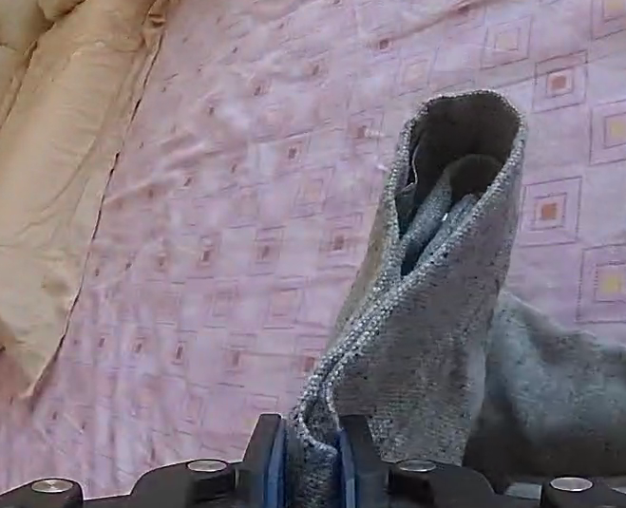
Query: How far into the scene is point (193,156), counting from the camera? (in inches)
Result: 28.4 inches
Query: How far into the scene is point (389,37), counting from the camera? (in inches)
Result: 21.6 inches
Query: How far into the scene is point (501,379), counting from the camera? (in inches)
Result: 11.9 inches
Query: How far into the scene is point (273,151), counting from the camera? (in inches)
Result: 23.8 inches
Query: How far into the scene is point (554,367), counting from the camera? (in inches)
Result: 11.6 inches
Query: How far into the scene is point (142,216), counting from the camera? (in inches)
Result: 30.1 inches
